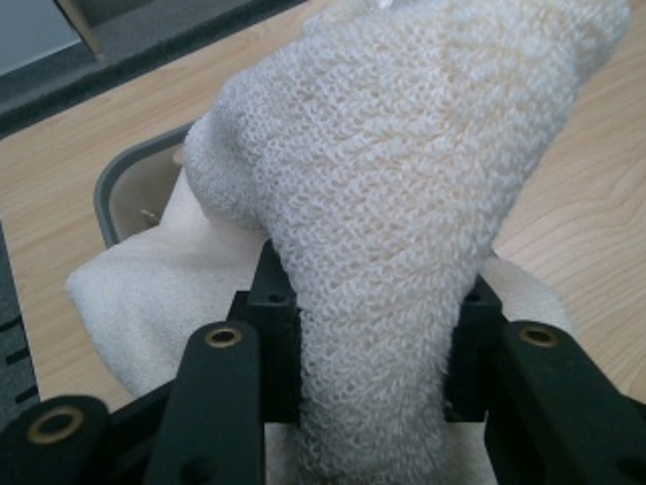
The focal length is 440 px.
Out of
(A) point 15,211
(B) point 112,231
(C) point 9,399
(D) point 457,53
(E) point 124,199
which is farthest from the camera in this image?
(C) point 9,399

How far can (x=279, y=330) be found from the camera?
2.97 inches

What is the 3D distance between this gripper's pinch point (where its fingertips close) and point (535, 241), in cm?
27.6

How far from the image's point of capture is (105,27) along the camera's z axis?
4.533 ft

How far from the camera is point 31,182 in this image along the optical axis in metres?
0.404

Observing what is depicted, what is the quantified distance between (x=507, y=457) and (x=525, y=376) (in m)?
0.017

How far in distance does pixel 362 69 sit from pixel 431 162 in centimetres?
1.9

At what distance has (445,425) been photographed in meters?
0.083

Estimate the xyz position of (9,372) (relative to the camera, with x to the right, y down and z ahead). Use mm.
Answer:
(-697, 289, 945)

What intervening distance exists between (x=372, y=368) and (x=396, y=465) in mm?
20

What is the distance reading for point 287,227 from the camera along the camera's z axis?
3.08 inches

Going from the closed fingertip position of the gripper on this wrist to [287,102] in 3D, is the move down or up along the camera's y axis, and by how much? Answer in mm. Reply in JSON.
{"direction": "up", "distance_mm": 32}

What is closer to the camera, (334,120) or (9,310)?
(334,120)

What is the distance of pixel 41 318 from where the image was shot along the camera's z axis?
344mm

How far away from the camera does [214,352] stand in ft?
0.225

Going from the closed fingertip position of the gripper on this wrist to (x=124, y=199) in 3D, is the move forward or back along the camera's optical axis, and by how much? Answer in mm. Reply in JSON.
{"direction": "forward", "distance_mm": 187}

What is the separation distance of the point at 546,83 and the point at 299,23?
0.450m

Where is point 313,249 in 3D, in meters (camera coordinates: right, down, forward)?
(-0.002, 0.001, 0.076)

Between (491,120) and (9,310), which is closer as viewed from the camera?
(491,120)

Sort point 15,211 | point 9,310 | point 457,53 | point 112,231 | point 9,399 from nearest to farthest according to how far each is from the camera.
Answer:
point 457,53
point 112,231
point 15,211
point 9,399
point 9,310

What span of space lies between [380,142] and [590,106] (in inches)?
15.91

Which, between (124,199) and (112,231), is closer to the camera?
(112,231)

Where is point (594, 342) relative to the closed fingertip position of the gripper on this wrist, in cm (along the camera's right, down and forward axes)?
(18.1, 6.1, 19.2)

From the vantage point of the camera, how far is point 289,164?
3.04 inches

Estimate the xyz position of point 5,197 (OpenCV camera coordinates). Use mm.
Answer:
(-298, -43, 399)

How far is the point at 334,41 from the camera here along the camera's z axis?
7.4 cm
